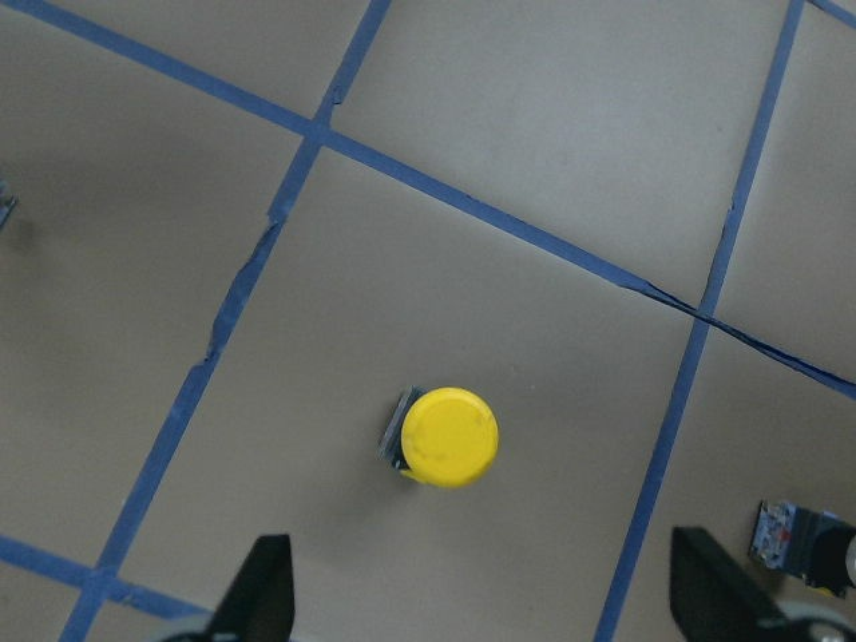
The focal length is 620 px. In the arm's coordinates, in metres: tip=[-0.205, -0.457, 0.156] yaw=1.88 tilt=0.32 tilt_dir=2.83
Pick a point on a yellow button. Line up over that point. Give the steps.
Yellow button: at (450, 431)
Spot straight below the gripper: (399, 489)
Gap right in the image ≈ 0.010 m
Gap up in the image ≈ 0.029 m
Image right, in the arm's axes = (cos(yaw), sin(yaw)) = (cos(1.88), sin(1.88)) = (-0.304, 0.953)
Image up, in the arm's axes = (-sin(yaw), cos(yaw)) = (-0.953, -0.304)
Move = gap right · image right + gap up · image up = 0.010 · (-0.304, 0.953) + 0.029 · (-0.953, -0.304) = (-0.031, 0.001) m
Target = tip + move = (-0.205, -0.457) + (-0.031, 0.001) = (-0.236, -0.456) m
Length of the move = √((-0.031)² + 0.001²) = 0.031 m
Lined up before the move (within 0.02 m)? 0.031 ≥ 0.02, so no
